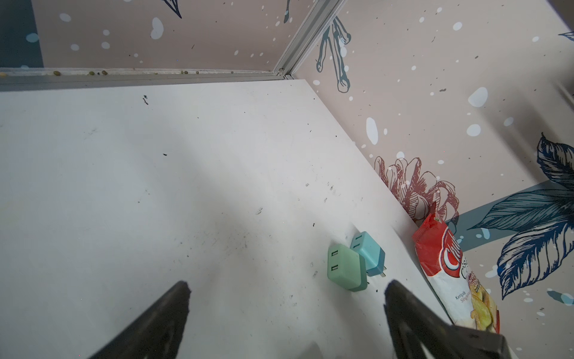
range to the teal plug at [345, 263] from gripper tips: 7.1 in.
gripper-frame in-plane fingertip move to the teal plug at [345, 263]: Right by 3.0 in, down by 4.5 in.
